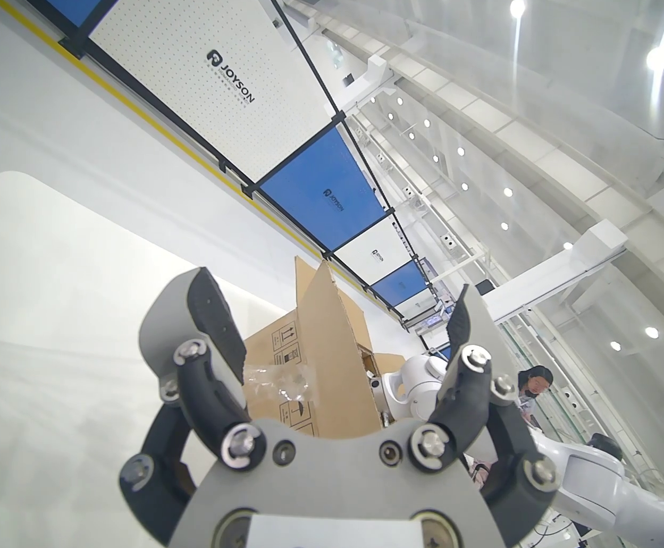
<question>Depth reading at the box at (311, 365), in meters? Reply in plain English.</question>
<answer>Depth: 0.33 metres.</answer>
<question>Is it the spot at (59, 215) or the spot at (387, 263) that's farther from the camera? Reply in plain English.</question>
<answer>The spot at (387, 263), it's more distant.</answer>
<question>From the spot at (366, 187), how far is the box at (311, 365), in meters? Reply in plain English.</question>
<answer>Roughly 2.85 metres.</answer>
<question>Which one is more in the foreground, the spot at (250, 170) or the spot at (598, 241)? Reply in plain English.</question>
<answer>It's the spot at (250, 170).</answer>
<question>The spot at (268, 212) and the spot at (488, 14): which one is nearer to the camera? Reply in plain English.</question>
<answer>The spot at (268, 212) is closer to the camera.</answer>
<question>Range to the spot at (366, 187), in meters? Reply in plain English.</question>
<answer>Roughly 2.92 metres from the viewpoint.</answer>
